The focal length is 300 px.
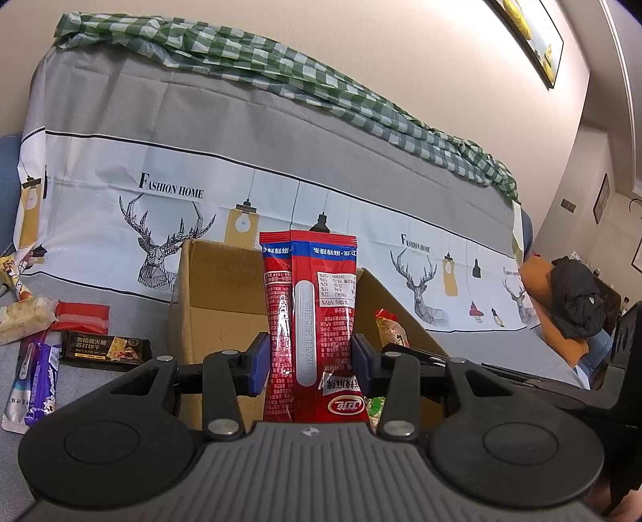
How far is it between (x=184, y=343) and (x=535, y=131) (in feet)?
5.821

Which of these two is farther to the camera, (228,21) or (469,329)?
(469,329)

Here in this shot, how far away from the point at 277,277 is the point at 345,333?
0.048 meters

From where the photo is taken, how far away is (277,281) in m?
0.161

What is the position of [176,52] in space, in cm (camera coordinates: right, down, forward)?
(-25.6, -40.6, 40.8)

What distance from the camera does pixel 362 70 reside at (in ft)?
2.356

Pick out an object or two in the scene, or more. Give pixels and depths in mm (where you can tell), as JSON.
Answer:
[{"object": "purple bar", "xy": [40, 380]}, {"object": "pale pack", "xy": [22, 319]}, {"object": "red pack", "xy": [82, 317], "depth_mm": 295}, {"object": "open cardboard box", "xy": [213, 289], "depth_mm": 385}, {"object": "tall red snack packet", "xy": [315, 317], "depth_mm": 155}, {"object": "black biscuit pack", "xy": [106, 347], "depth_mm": 276}]

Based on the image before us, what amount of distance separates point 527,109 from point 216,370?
66.14 inches

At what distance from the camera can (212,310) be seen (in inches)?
15.77

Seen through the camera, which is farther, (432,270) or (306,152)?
(432,270)

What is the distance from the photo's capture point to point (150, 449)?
48mm

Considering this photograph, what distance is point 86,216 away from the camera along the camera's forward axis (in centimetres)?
42.0

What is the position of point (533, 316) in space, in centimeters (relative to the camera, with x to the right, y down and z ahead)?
(88.8, 19.3, 95.1)

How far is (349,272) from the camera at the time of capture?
180 millimetres

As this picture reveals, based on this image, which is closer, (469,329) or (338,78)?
(338,78)

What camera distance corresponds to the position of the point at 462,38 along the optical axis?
2.494ft

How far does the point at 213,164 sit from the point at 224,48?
24.5 cm

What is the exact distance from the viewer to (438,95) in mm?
838
